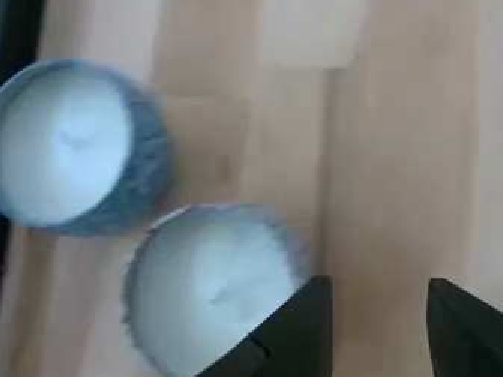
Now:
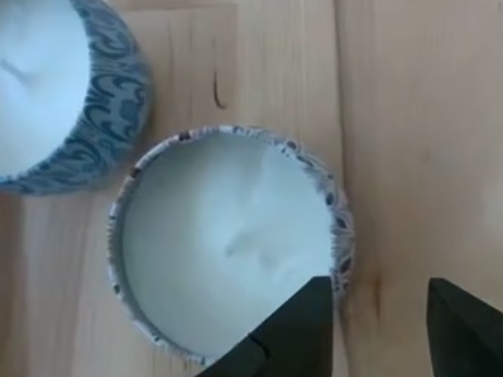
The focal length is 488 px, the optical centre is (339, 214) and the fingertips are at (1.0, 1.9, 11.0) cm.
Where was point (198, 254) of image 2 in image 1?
[190, 300]
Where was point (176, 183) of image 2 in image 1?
[181, 244]
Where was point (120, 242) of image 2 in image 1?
[132, 284]
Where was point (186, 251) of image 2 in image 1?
[181, 297]
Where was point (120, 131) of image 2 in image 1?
[142, 195]
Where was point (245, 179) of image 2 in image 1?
[234, 246]
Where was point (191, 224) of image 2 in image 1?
[188, 276]
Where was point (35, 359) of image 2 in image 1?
[46, 369]
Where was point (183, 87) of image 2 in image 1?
[197, 165]
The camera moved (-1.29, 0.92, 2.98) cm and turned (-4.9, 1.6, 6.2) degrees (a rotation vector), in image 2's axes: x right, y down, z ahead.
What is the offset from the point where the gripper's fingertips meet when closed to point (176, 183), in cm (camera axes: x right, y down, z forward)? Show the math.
Match in image 1: (181, 244)
Lens distortion: small
Corrected for the turn = (181, 244) rotated by (4.9, -1.6, -6.2) degrees = (168, 220)
Parallax in y = 220 - 183 = 37 px
Pixels from centre = 220 - 214 = 6 px
Depth = (focal length * move down - pixels from centre * move ahead) / parallax = (488 * 0.92 - 6 * 2.98) / 37 = (448.96 - 17.88) / 37 = 431.08 / 37 = 11.7 cm
Right of the camera = (x - centre x) * depth / focal length = (176 - 339) * 11.7 / 488 = -3.9 cm
Down from the camera = (y - centre y) * depth / focal length = (183 - 214) * 11.7 / 488 = -0.7 cm
From the fingertips = (right, down, depth) - fingertips = (-3.9, -0.7, 11.7) - (1.0, 1.9, 11.0) = (-4.9, -2.6, 0.7) cm
Between the fingers? no
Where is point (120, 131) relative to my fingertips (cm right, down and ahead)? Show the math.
Match in image 1: (142, 195)
Lens distortion: small
Corrected for the turn = (142, 195) rotated by (4.9, -1.6, -6.2) degrees = (122, 175)
Parallax in y = 175 - 131 = 44 px
Pixels from centre = 175 - 214 = -39 px
Depth = (focal length * move down - pixels from centre * move ahead) / parallax = (488 * 0.92 - (-39) * 2.98) / 44 = (448.96 - (-116.22)) / 44 = 565.18 / 44 = 12.8 cm
Right of the camera = (x - centre x) * depth / focal length = (120 - 339) * 12.8 / 488 = -5.7 cm
Down from the camera = (y - centre y) * depth / focal length = (131 - 214) * 12.8 / 488 = -2.2 cm
From the fingertips = (right, down, depth) - fingertips = (-5.7, -2.2, 12.8) - (1.0, 1.9, 11.0) = (-6.7, -4.1, 1.8) cm
Between the fingers? no
